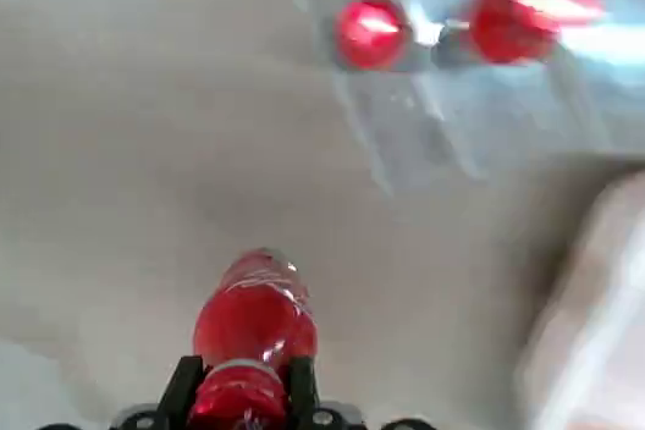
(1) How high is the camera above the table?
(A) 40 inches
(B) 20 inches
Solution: B
